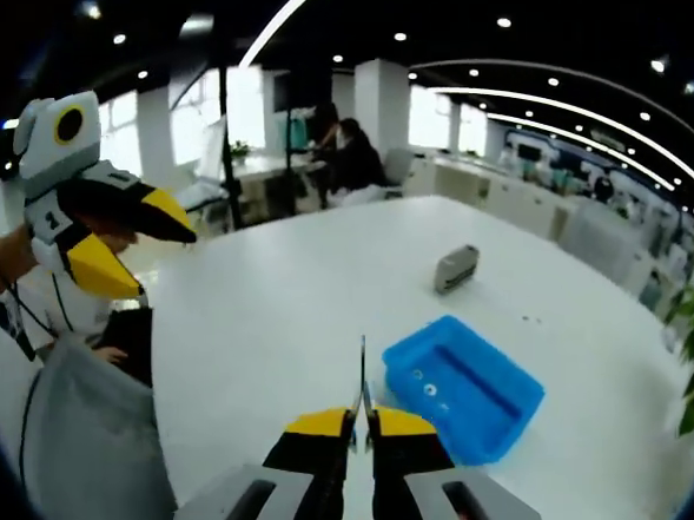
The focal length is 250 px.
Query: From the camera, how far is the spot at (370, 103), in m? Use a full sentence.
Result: Seen from the camera, the spot at (370, 103) lies at a depth of 3.30 metres.
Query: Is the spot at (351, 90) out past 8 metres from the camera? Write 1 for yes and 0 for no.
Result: 0
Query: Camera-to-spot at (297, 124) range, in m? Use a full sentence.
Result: The distance from the camera to the spot at (297, 124) is 1.56 metres.
